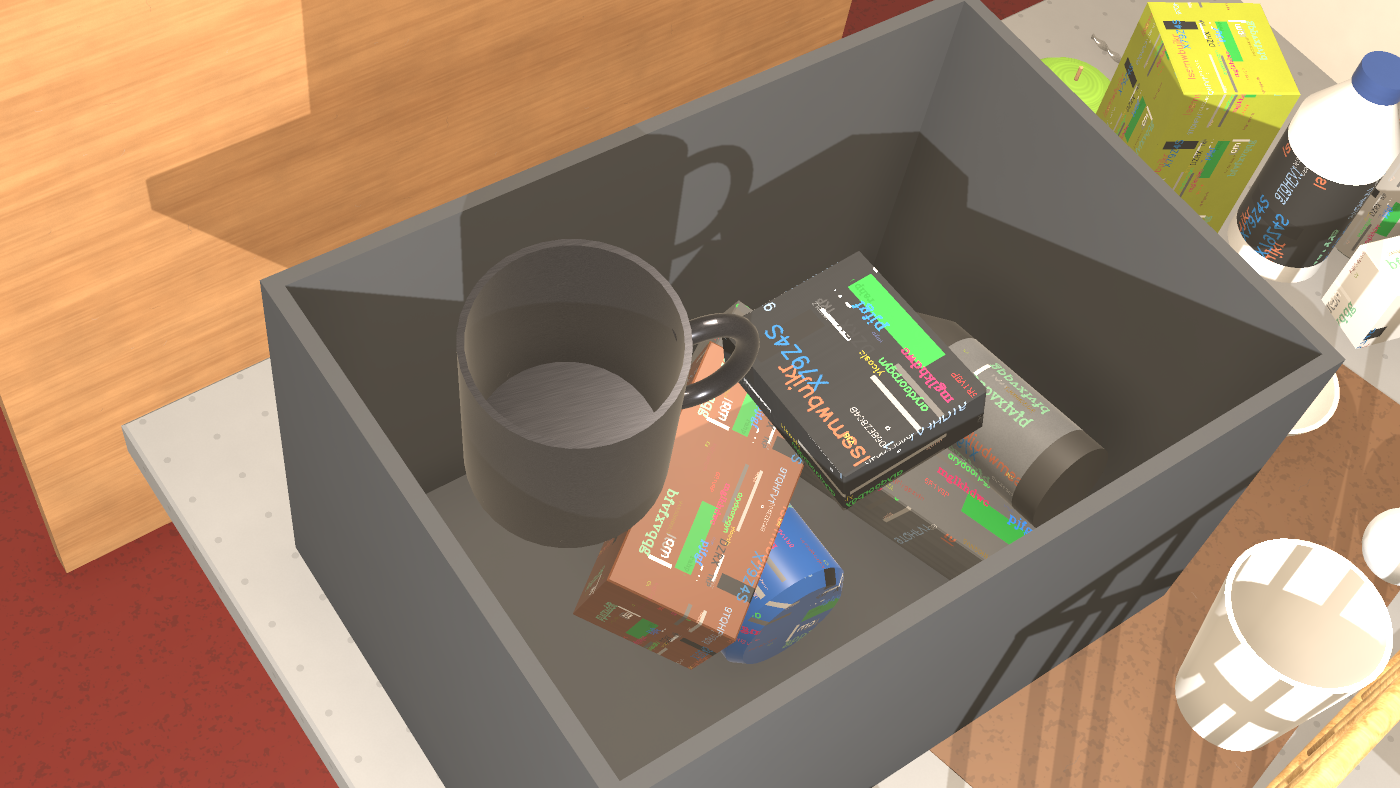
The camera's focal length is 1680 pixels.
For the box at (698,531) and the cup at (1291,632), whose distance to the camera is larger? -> cup
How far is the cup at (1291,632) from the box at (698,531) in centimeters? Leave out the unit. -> 33.1
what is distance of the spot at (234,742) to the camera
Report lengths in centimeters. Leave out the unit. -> 142.5
